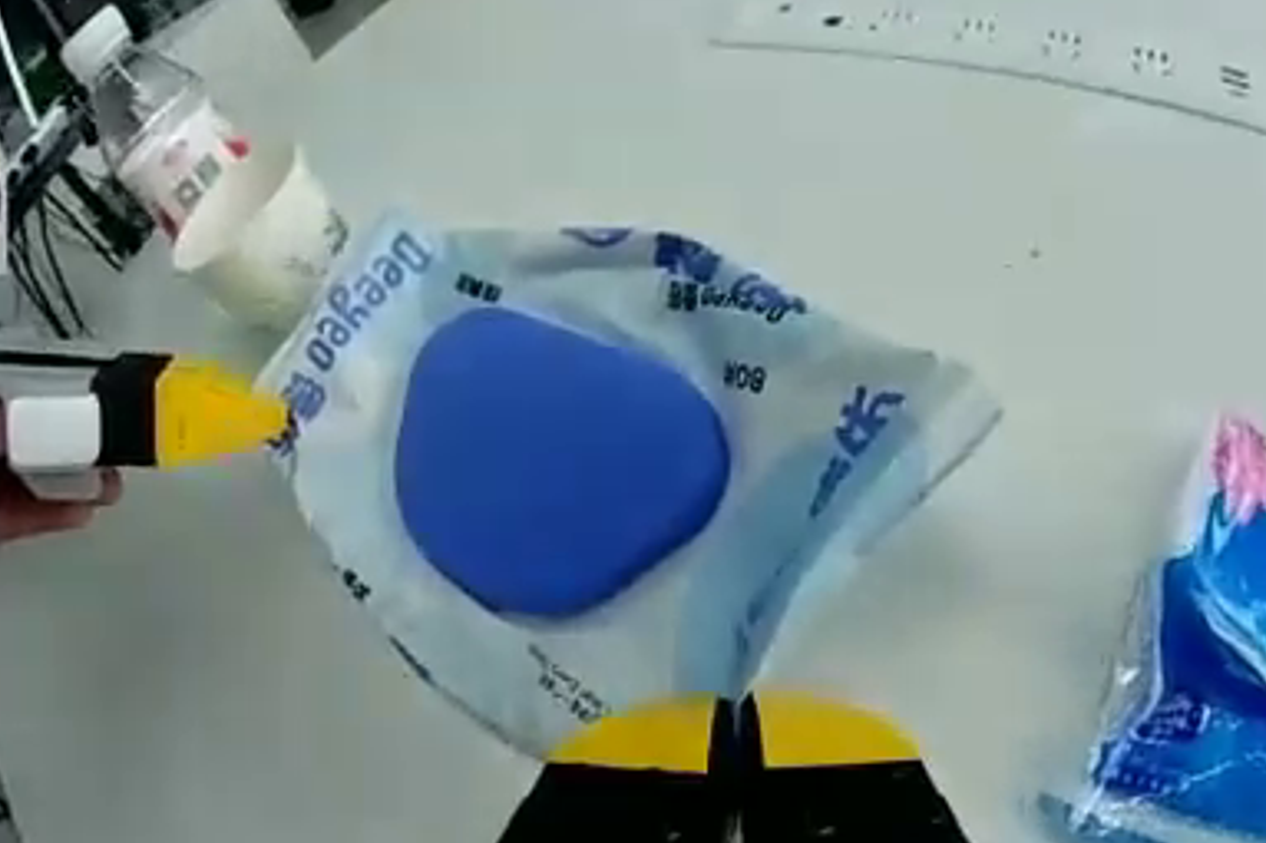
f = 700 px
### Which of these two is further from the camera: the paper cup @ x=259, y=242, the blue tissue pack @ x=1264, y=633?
The more distant is the paper cup.

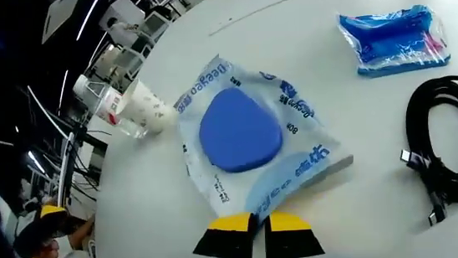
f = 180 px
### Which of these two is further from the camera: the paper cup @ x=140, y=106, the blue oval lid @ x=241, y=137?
The more distant is the paper cup.

